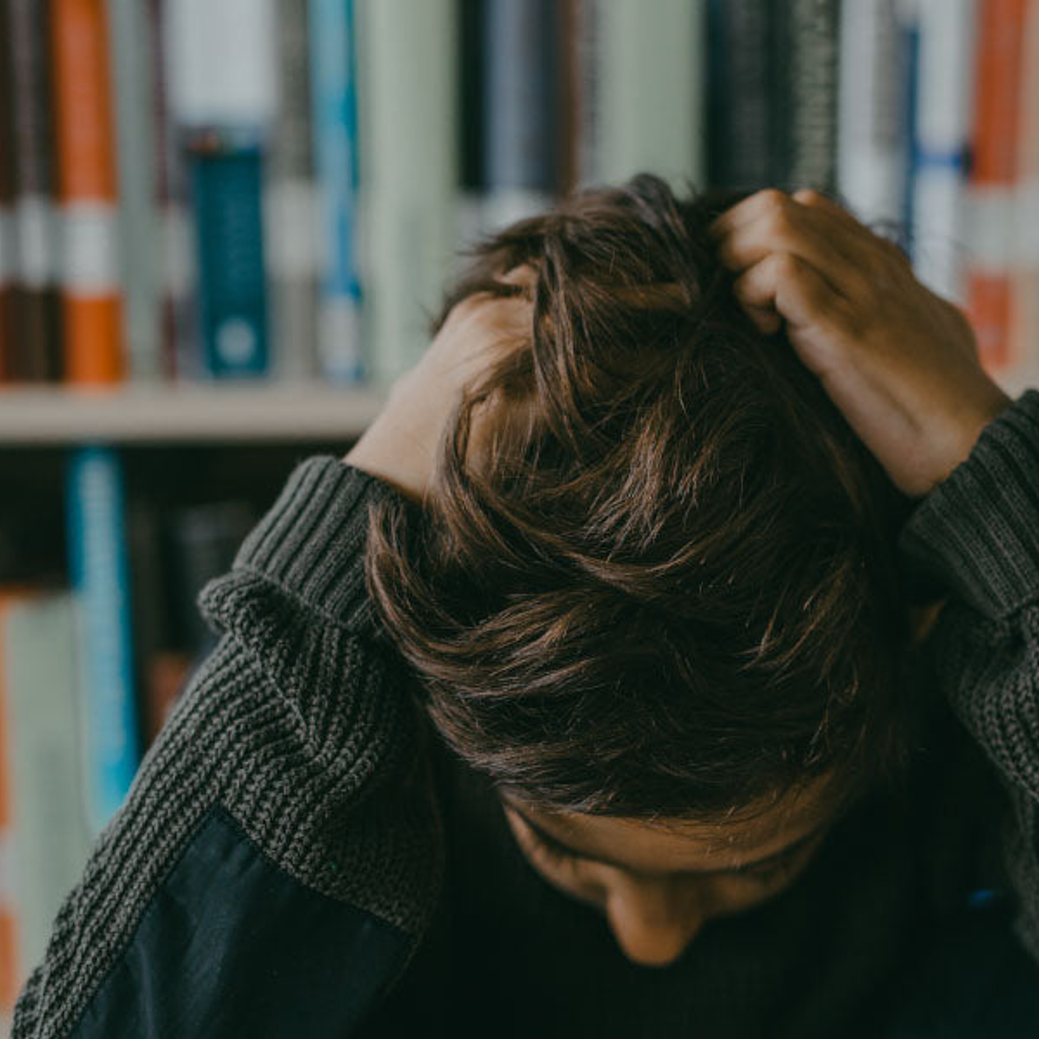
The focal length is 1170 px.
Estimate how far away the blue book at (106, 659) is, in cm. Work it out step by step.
Opposite edges: (89, 448), (114, 813)
Actual size ≈ 25.8 cm
Apparent size = √((114 − 89)² + (813 − 448)²) = 366 px
Distance from the camera = focal length × actual size / apparent size = 1170 × 25.8 / 366 = 82.5 cm
